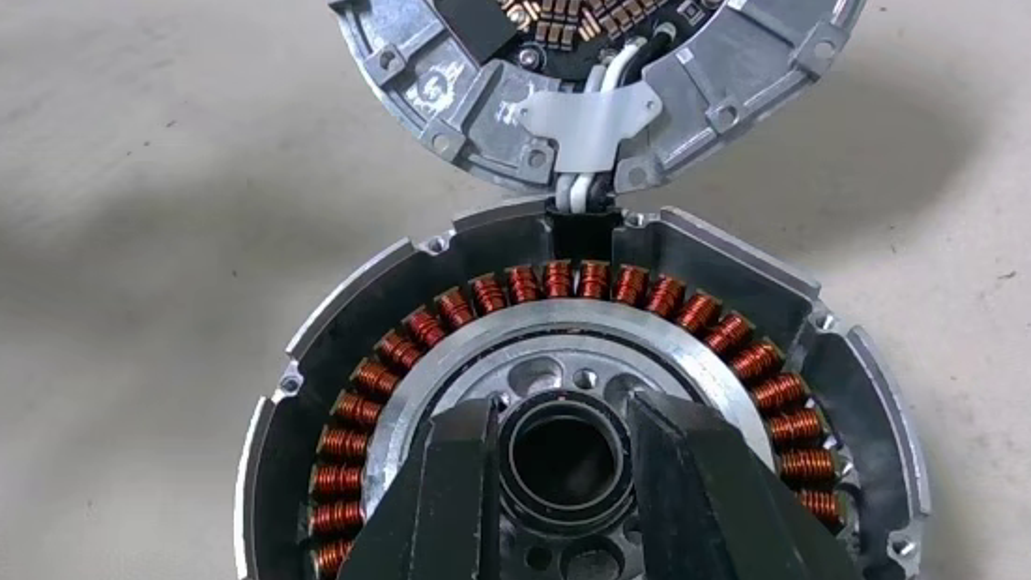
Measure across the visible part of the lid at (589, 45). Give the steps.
Actual size ≈ 8.0 cm
Endpoints: (348, 45), (842, 45)
Size in the image = 842 - 348 = 494 px
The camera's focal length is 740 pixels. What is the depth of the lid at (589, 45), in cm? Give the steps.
Depth = focal length · actual size / size in the image = 740 · 8.0 / 494 = 12.0 cm
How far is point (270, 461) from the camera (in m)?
0.110
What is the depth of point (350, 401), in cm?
11.9
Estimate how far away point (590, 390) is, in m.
0.112
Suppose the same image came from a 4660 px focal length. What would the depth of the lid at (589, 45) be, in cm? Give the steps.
Depth = focal length · actual size / size in the image = 4660 · 8.0 / 494 = 75.5 cm
